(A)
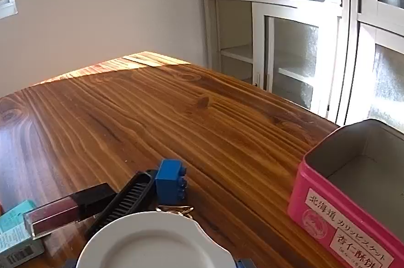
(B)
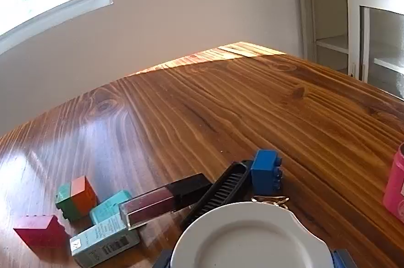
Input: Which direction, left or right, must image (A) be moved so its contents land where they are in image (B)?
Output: right
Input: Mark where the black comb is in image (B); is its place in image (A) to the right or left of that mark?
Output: left
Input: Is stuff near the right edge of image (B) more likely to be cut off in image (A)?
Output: no
